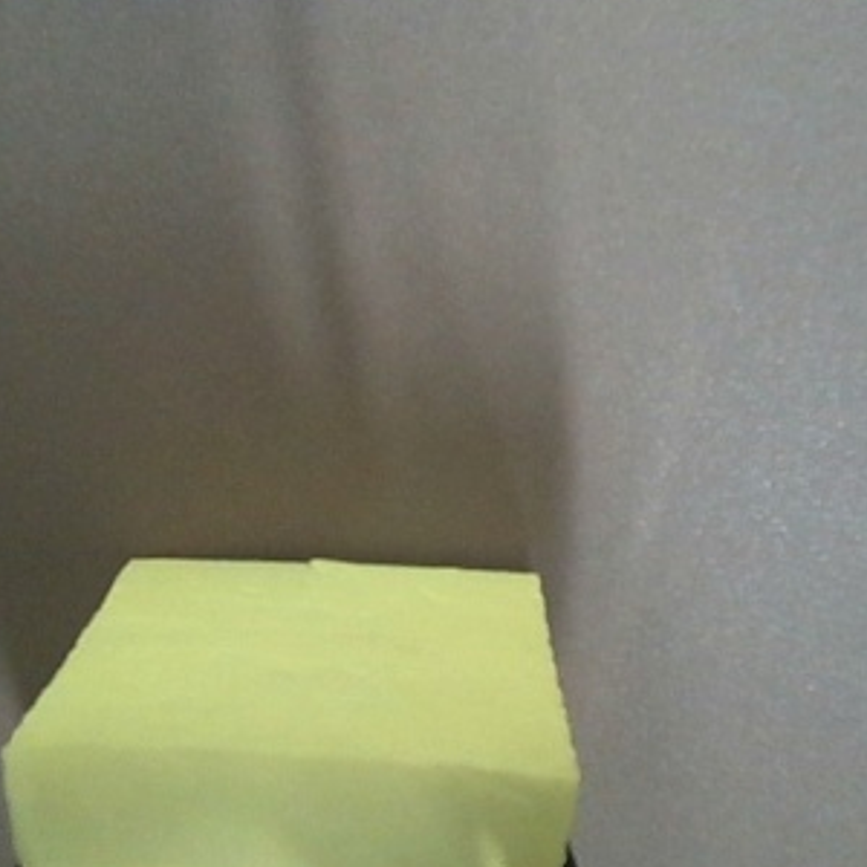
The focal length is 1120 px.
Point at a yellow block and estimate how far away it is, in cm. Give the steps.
Position in the image: (290, 775)
Edges: (21, 859), (559, 859)
Span in pixels = 559 − 21 = 538 px
Actual span ≈ 5.9 cm
Distance from the camera = focal length × actual span ÷ span in pixels = 1120 × 5.9 ÷ 538 = 12.3 cm
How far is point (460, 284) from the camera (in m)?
0.16
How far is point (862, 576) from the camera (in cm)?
17.0
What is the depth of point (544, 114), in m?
0.16
